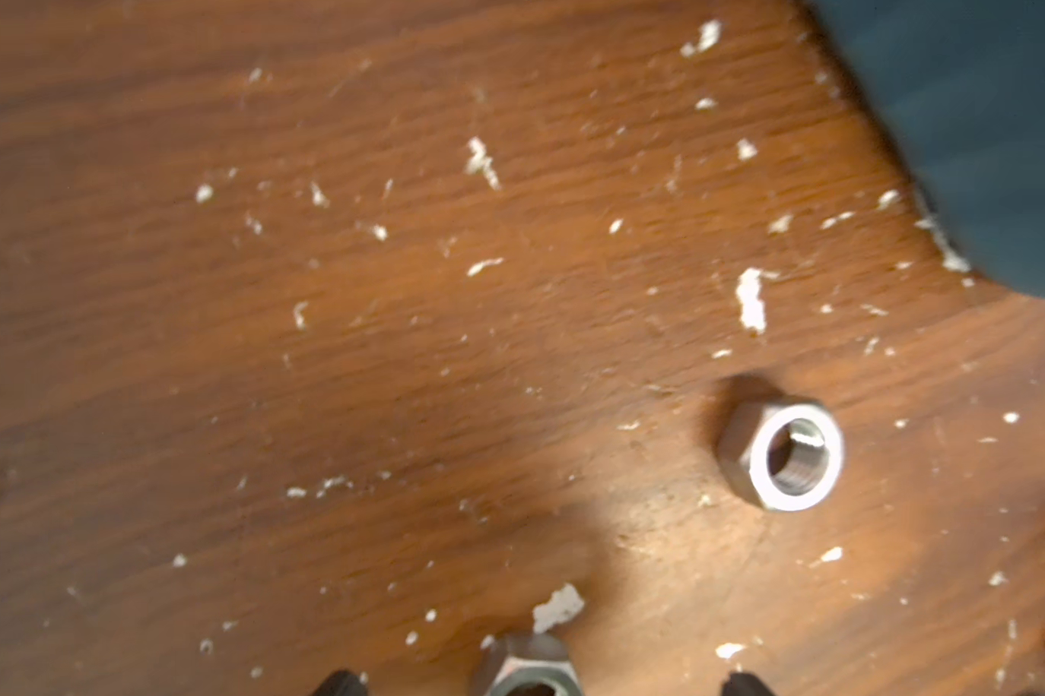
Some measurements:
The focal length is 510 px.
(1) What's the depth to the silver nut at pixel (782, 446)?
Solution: I'd say 12.6 centimetres.
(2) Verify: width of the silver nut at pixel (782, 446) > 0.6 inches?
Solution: Yes
